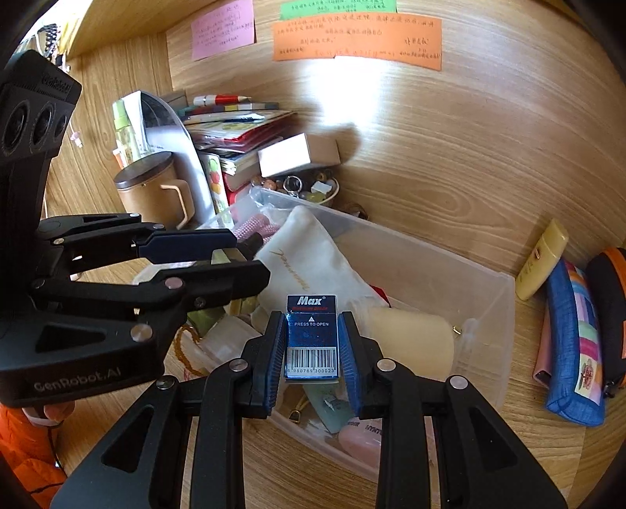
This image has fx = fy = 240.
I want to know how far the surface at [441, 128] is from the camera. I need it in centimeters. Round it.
roughly 20 centimeters

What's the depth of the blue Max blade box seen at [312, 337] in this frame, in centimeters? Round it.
roughly 12 centimeters

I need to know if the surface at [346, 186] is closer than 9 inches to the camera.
no

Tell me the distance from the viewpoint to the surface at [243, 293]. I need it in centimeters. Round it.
roughly 11 centimeters

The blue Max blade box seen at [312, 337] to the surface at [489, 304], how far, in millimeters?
roughly 156 millimeters

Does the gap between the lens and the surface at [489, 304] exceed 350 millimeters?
no

